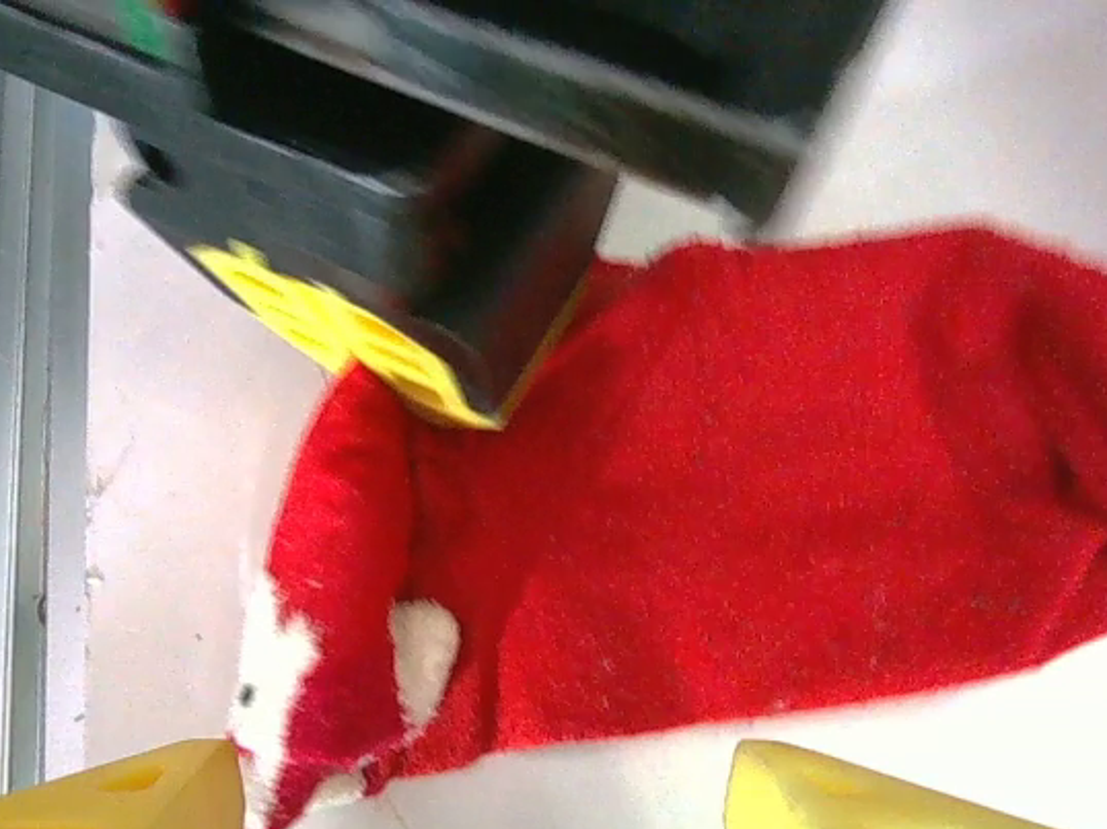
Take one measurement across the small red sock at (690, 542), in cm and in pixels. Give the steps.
Physical size ≈ 9.0 cm
Edges: (630, 266), (729, 720)
Apparent size = sqrt((729 - 630)^2 + (720 - 266)^2) = 465 px
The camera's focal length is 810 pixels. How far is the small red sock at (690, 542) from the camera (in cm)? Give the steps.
Depth = focal length * physical size / apparent size = 810 * 9.0 / 465 = 15.7 cm
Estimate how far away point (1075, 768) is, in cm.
12.5
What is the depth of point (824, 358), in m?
0.153
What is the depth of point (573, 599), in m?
0.145
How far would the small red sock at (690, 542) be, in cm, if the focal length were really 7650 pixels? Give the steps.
Depth = focal length * physical size / apparent size = 7650 * 9.0 / 465 = 148.1 cm
